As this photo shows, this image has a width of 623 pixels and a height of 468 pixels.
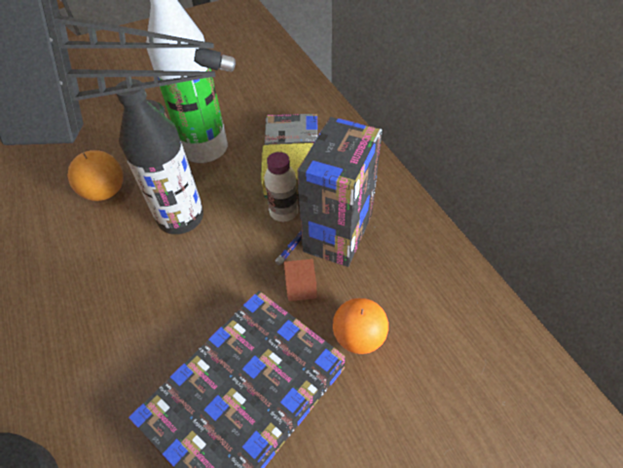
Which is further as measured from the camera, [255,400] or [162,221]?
[162,221]

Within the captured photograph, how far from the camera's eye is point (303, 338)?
51.5cm

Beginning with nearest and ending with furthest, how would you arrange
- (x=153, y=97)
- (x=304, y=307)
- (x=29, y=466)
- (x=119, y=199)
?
(x=29, y=466) → (x=304, y=307) → (x=119, y=199) → (x=153, y=97)

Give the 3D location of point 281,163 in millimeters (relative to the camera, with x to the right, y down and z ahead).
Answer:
(-38, -90, 589)

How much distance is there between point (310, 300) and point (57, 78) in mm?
360

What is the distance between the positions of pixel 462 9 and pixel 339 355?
63.4 cm

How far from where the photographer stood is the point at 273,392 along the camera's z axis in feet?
1.57

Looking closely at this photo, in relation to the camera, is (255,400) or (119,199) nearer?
(255,400)

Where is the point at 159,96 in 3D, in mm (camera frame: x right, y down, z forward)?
(-281, -254, 850)

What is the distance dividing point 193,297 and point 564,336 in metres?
0.69

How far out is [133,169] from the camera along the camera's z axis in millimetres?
559

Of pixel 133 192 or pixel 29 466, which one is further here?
pixel 133 192

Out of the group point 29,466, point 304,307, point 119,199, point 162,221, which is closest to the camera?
point 29,466

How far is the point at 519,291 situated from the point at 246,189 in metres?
0.60

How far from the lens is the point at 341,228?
55.2 centimetres

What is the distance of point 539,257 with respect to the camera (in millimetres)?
842

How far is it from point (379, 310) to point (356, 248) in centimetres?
13.1

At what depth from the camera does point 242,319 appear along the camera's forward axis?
53.1 centimetres

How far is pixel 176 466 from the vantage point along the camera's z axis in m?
0.44

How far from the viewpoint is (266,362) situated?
499 millimetres

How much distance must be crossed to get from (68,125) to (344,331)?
1.108ft

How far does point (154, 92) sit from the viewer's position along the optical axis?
0.86 m

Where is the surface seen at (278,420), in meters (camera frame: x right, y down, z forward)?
(-0.033, 0.187, 0.462)
